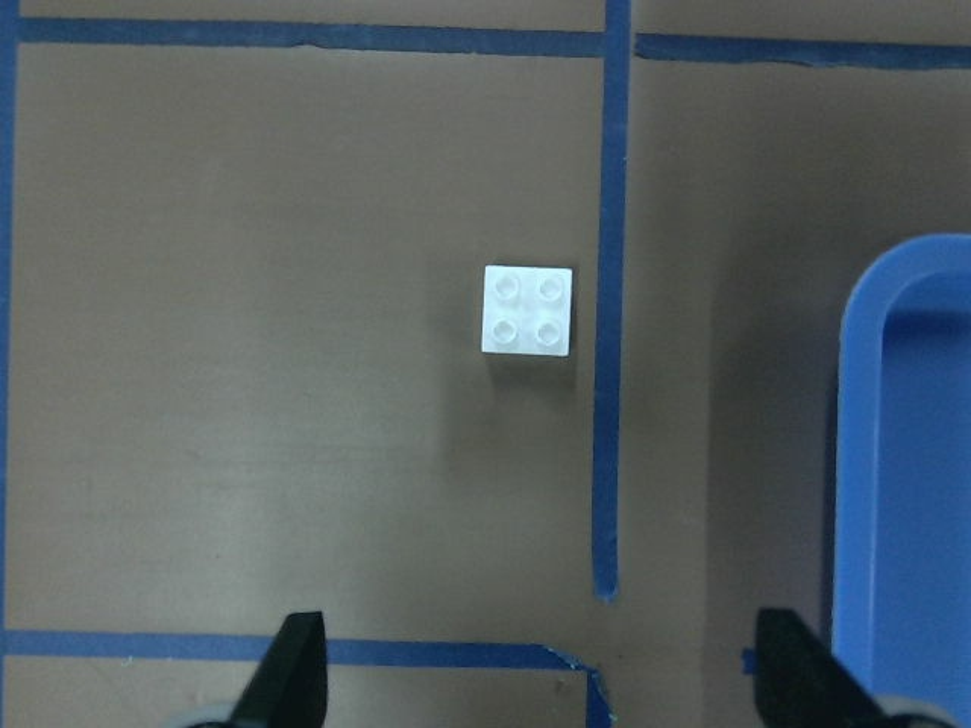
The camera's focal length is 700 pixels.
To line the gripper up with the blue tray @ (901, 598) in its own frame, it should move 14.8 cm to the right and 4.6 cm down.
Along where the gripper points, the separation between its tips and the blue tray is 11.1 cm.
